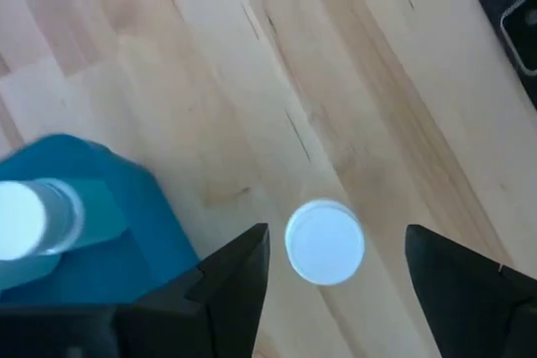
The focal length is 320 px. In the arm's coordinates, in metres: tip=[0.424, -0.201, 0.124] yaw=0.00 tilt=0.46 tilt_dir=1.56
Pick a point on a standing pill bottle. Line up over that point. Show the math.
Standing pill bottle: at (325, 242)
Going straight down, the gripper lands at: (332, 233)
Offset right in the image ~ -0.003 m
Offset up in the image ~ -0.004 m
Image right, in the arm's axes = (cos(yaw), sin(yaw)) = (cos(0.00), sin(0.00)) = (1.000, 0.000)
Image up, in the arm's axes = (-sin(yaw), cos(yaw)) = (0.000, 1.000)
Move = offset right * image right + offset up * image up = -0.003 * (1.000, 0.000) + (-0.004) * (0.000, 1.000) = (-0.003, -0.004) m
New position = tip + move = (0.424, -0.201) + (-0.003, -0.004) = (0.421, -0.205) m
Distance to move = sqrt((-0.003)**2 + (-0.004)**2) = 0.005 m
Lined up to begin with (within 0.02 m)? 0.005 < 0.02, so yes
